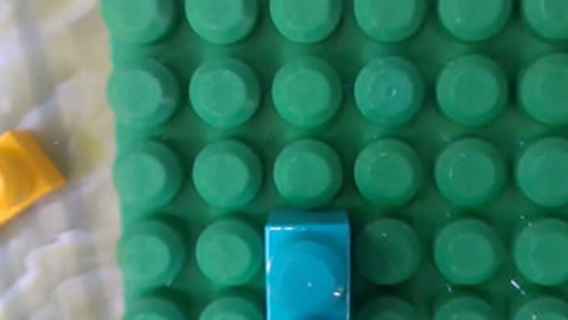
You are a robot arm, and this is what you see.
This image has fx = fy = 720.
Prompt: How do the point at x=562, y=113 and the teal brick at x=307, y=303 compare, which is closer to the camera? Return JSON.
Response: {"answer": "teal brick at x=307, y=303"}

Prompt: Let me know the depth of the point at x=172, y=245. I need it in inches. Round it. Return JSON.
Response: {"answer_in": 11}

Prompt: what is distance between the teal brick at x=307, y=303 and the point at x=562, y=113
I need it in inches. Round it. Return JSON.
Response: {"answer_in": 5}

